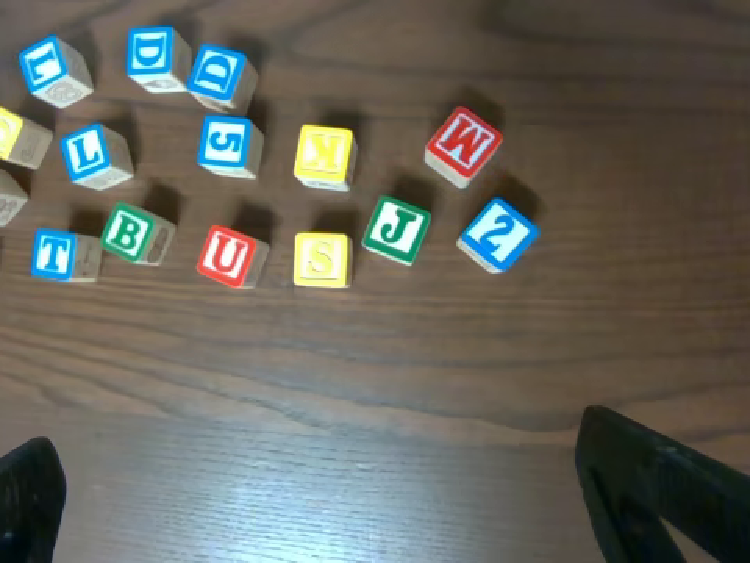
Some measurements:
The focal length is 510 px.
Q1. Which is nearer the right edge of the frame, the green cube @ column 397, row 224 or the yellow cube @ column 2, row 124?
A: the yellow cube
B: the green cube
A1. B: the green cube

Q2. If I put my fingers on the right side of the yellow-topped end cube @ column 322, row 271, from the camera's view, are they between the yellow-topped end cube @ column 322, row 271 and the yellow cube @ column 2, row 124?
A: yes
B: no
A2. B: no

